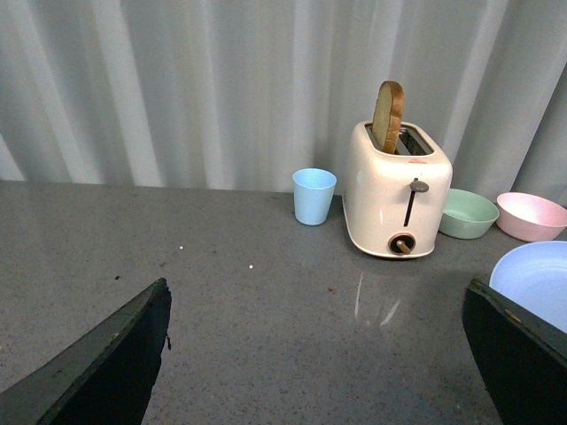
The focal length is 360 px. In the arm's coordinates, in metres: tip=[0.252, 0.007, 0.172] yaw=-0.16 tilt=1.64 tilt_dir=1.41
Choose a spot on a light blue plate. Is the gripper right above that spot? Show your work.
Light blue plate: pixel (530, 274)
Spot straight below the gripper: below the image
Error right in the image: about 0.303 m
Error up in the image: about 0.275 m
Image right, in the arm's axes = (cos(yaw), sin(yaw)) = (cos(-0.16), sin(-0.16)) = (0.987, -0.159)
Image up, in the arm's axes = (-sin(yaw), cos(yaw)) = (0.159, 0.987)
Move = error right * image right + error up * image up = 0.303 * (0.987, -0.159) + 0.275 * (0.159, 0.987) = (0.343, 0.223) m
New position = tip + move = (0.252, 0.007) + (0.343, 0.223) = (0.595, 0.230) m
Distance to move = sqrt(0.343^2 + 0.223^2) = 0.409 m
Lined up (within 0.02 m)? 0.409 >= 0.02, so no
